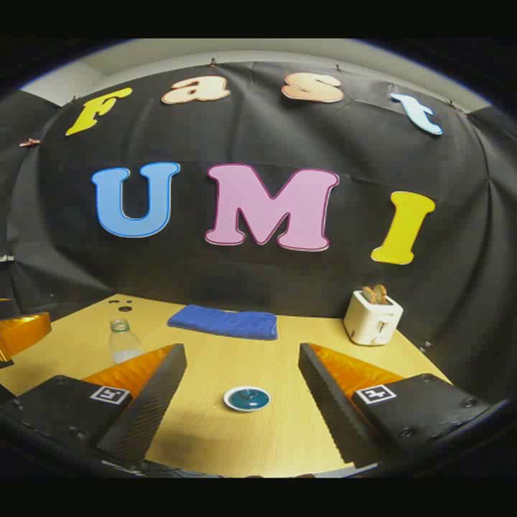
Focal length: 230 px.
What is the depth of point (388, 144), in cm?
52.1
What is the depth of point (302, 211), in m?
0.644
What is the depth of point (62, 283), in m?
0.746
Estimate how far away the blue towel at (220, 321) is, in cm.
78.4
